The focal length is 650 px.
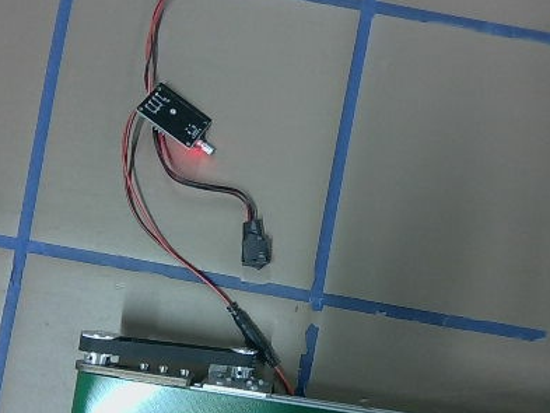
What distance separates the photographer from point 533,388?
50.6 centimetres

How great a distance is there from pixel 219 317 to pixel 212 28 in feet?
0.767

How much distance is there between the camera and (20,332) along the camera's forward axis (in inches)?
20.40

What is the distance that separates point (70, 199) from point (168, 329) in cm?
13.1

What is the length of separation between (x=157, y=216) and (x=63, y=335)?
0.398 ft

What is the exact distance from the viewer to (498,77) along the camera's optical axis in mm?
533

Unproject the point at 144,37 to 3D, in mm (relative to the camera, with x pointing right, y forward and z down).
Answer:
(-105, 542, -137)

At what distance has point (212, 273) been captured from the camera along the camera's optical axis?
0.520m

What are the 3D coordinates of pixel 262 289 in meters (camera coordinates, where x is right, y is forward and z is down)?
(-0.010, 0.518, 0.066)

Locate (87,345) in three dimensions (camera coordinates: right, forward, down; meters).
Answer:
(-0.130, 0.445, 0.096)

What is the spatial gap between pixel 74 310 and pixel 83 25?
0.756ft

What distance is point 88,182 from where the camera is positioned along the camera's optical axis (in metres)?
0.530

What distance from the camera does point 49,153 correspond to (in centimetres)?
53.3

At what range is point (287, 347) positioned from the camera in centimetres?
51.3

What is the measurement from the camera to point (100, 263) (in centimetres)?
52.3

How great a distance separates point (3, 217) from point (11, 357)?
11.3 centimetres

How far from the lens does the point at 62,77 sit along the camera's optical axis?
0.540 meters

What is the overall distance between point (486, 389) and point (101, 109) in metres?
0.383
